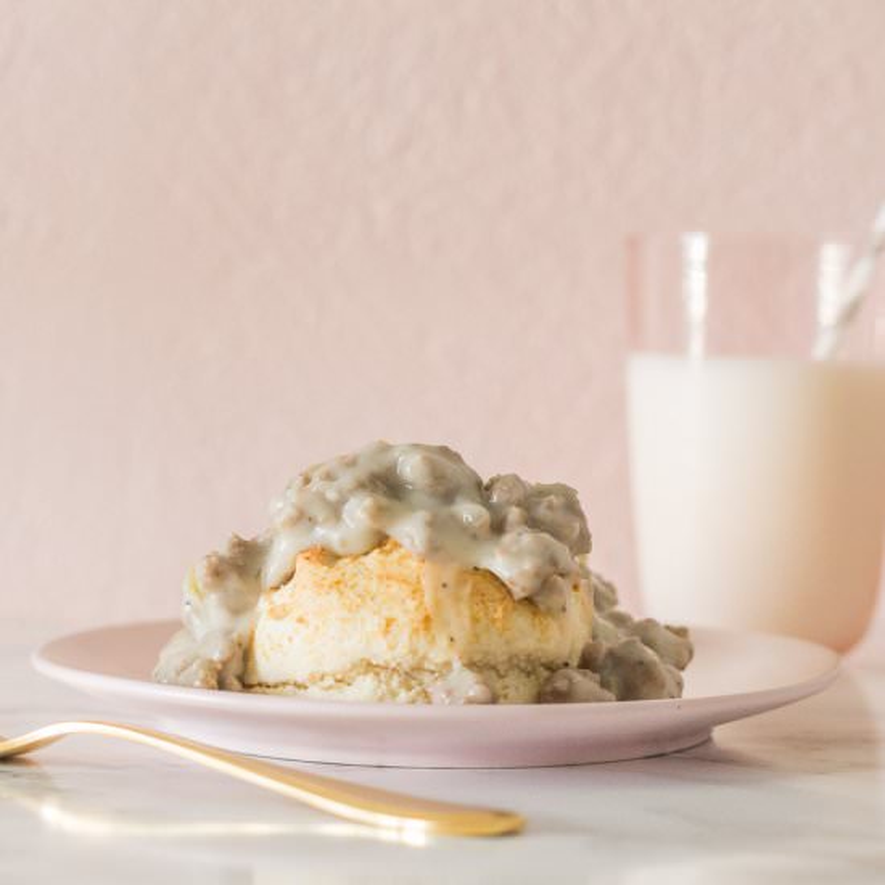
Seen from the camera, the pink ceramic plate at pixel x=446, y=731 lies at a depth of 25.4 inches.
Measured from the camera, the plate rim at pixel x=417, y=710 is 25.0 inches away.
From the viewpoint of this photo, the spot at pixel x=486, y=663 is 27.6 inches away.
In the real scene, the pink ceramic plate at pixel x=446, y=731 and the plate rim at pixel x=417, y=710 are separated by 0.5 inches, point to point.
